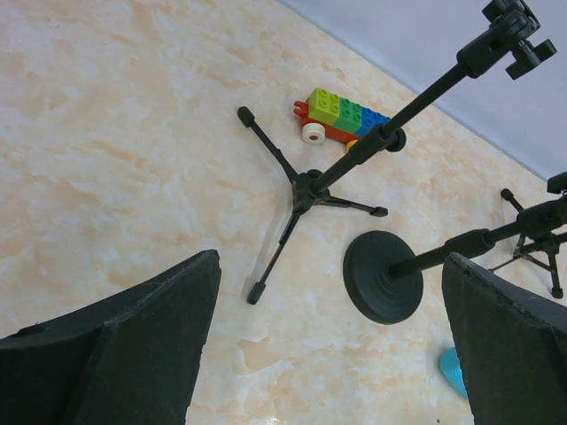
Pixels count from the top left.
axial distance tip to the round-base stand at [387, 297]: 4.9 inches
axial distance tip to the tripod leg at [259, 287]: 3.7 inches
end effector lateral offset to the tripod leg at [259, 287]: 2.5 inches left
